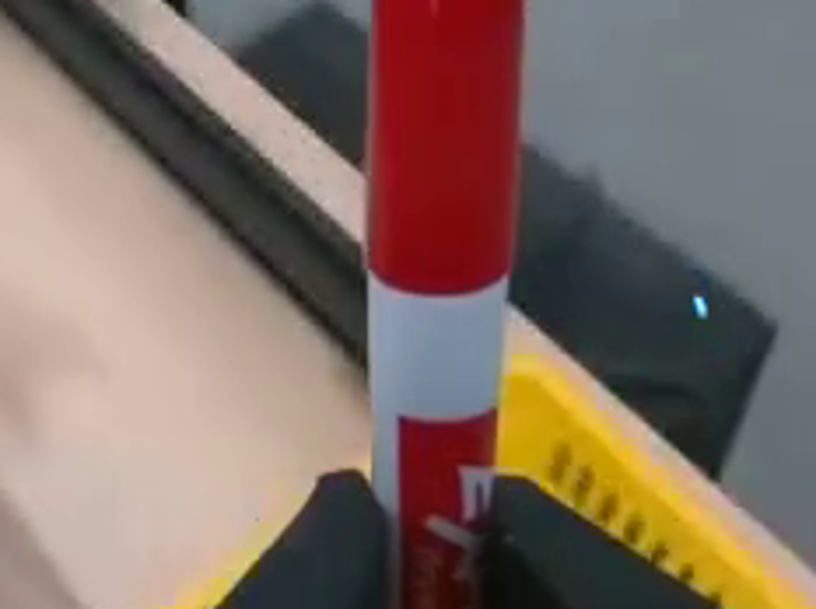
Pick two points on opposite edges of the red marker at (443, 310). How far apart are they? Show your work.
Actual size ~ 1.1 cm
Endpoints: (368, 309), (505, 312)
Apparent size = sqrt((505 - 368)**2 + (312 - 309)**2) = 137 px
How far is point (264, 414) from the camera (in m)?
0.307
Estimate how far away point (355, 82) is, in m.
0.883
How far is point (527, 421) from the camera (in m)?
0.247
